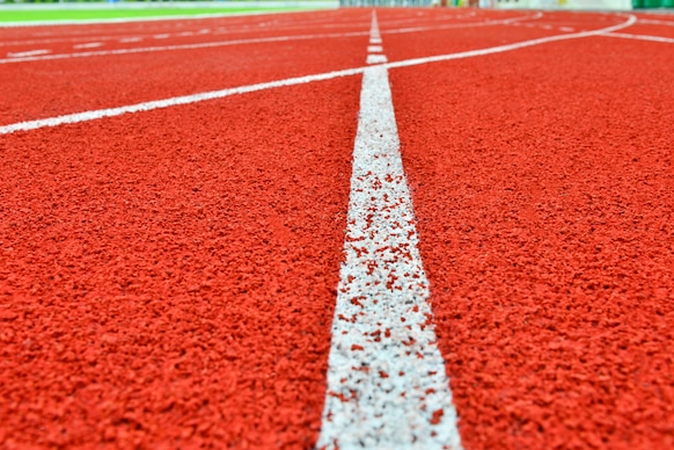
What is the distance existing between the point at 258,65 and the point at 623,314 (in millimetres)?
4904

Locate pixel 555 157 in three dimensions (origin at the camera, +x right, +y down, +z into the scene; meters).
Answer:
(0.95, -0.30, 2.54)

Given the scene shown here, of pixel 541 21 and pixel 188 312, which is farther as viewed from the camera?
pixel 541 21

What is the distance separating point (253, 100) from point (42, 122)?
1276mm

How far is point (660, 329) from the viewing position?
129 cm

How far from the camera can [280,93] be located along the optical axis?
4.14 metres

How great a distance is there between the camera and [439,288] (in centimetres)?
147

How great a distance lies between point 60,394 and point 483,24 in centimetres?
1325

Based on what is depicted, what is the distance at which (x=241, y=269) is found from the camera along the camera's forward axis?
5.26 ft

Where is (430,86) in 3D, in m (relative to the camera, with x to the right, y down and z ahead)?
(0.70, -1.04, 4.37)

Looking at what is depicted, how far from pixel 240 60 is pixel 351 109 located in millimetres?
2875

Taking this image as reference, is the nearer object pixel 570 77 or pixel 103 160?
pixel 103 160

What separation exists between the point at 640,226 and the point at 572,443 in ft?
3.56

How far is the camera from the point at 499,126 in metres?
3.10

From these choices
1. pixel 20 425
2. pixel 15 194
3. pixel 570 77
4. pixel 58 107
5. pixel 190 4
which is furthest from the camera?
pixel 190 4

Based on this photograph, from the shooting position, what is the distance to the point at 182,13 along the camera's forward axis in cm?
3141

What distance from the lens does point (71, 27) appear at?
15394 mm

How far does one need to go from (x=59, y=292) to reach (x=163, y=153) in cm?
130

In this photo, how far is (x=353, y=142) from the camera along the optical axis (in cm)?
290

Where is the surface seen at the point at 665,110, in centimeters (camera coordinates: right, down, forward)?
(194, -67, 344)

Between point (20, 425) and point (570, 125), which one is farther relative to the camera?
point (570, 125)

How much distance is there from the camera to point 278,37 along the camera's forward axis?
9592mm

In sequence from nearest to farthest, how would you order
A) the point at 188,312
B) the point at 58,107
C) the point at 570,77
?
the point at 188,312
the point at 58,107
the point at 570,77
